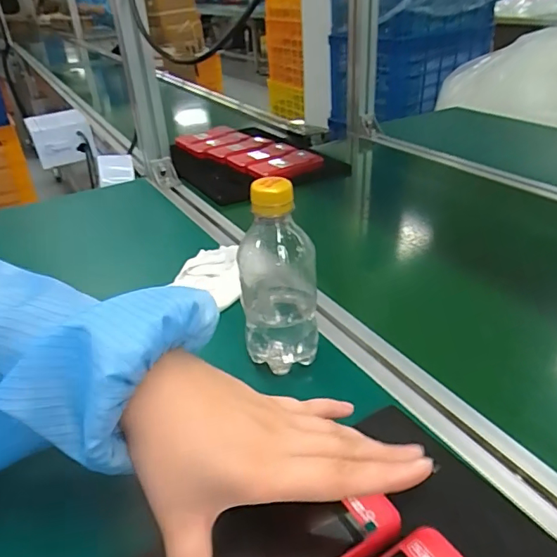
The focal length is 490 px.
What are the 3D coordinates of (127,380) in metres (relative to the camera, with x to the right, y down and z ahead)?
(-0.071, 0.048, 0.231)

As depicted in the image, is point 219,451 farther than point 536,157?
No

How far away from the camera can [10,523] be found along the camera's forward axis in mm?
315

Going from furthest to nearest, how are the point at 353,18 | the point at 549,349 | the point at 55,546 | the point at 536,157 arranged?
the point at 536,157 → the point at 353,18 → the point at 549,349 → the point at 55,546

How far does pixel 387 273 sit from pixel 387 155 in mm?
315

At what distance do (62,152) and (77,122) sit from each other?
0.086 metres

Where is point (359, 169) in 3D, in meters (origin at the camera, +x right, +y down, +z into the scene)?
(0.185, -0.248, 1.116)

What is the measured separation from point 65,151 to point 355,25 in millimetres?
755

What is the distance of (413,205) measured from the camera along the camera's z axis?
1.124 m

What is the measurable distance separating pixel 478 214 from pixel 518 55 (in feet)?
3.341

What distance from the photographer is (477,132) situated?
4.228 ft

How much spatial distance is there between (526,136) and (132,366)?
51.66 inches

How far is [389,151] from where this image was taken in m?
1.065

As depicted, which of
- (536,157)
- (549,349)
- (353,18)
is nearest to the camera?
(549,349)

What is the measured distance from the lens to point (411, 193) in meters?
1.109

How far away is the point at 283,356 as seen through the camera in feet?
1.348

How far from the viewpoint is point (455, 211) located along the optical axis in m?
1.024

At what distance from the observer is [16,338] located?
0.272m

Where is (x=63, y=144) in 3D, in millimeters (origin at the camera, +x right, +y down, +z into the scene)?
(-539, -336, 1227)

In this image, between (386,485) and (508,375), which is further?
(508,375)

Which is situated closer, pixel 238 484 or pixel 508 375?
pixel 238 484

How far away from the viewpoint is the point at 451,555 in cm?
25.2

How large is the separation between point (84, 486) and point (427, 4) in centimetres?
279.1
